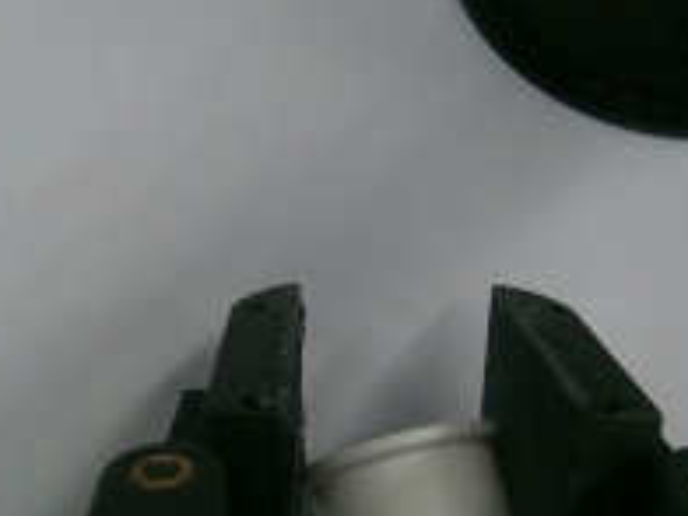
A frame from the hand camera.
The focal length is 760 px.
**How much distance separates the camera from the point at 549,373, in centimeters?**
It's 7.3 centimeters away.

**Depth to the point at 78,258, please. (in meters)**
Maybe 0.122 meters.

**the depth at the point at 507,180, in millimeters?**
It's roughly 135 millimeters from the lens.

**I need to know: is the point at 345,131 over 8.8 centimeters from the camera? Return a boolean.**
true

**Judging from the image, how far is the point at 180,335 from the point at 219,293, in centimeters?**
Roughly 0.9 centimeters.

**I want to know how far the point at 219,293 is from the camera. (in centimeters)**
12.2 centimeters.

